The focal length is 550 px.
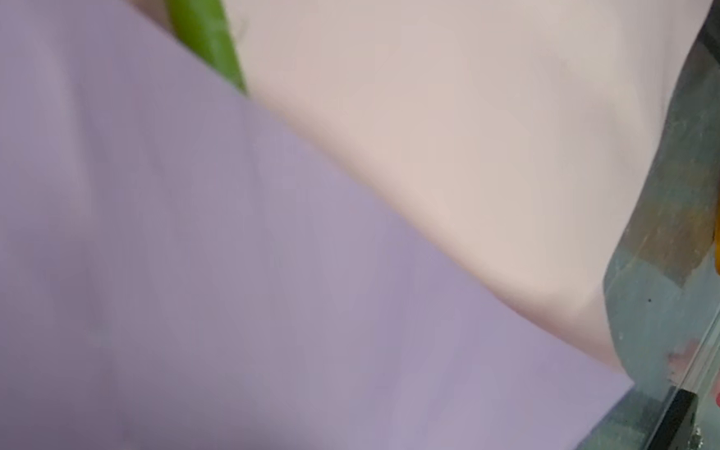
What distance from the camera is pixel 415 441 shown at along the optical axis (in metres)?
0.11

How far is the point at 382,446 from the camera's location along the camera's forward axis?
102 millimetres

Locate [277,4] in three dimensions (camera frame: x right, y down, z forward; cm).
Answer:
(-0.9, -2.2, 6.1)

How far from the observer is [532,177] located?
0.356ft

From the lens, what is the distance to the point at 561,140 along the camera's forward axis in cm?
11.5

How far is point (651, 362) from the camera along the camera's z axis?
0.27m

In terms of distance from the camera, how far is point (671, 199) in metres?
0.23

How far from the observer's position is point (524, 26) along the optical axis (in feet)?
0.31

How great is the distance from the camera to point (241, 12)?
5.8cm

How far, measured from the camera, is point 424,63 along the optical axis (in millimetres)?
78
